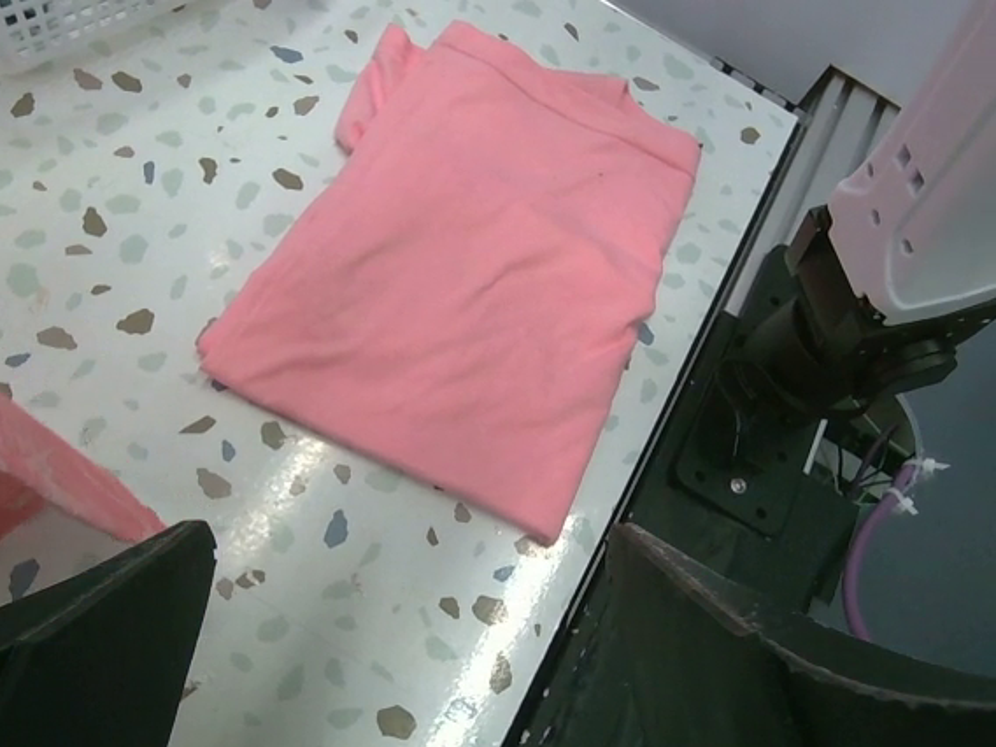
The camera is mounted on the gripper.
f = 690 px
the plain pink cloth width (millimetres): 204
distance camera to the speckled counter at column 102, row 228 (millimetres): 385
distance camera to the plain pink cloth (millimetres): 399
